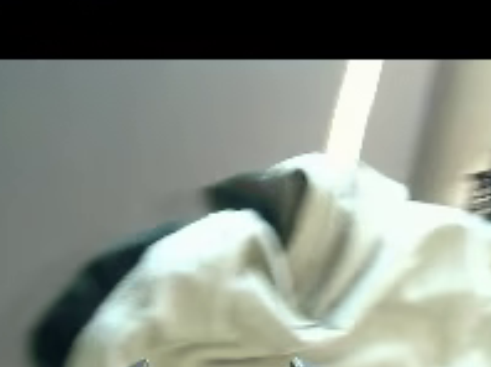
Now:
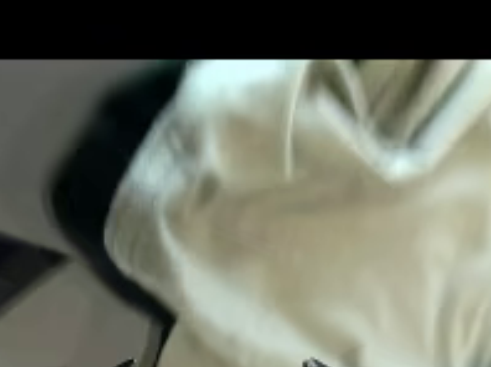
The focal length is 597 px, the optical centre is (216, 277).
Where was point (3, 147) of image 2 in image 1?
[7, 344]
